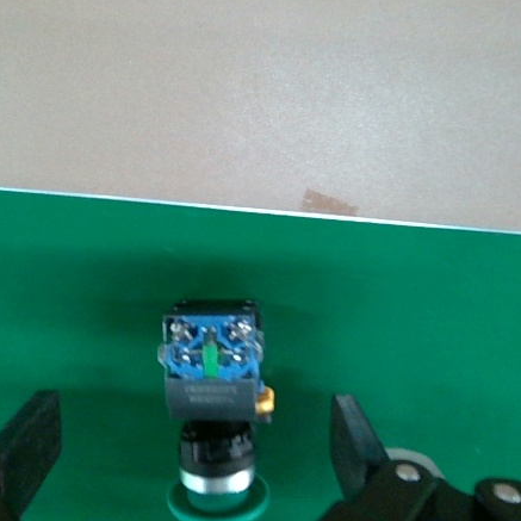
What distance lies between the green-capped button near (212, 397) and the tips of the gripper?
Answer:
11 millimetres
